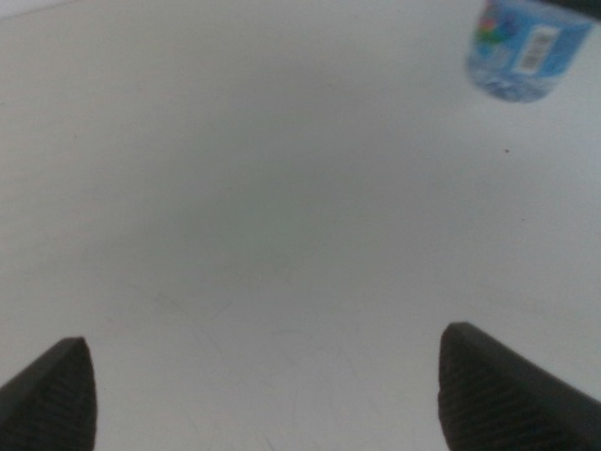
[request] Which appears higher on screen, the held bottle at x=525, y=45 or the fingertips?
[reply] The held bottle at x=525, y=45.
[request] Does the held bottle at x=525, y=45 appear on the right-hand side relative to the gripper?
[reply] Yes.
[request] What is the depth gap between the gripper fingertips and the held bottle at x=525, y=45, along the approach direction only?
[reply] 0.280 meters.
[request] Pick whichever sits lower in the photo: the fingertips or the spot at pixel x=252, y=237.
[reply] The fingertips.
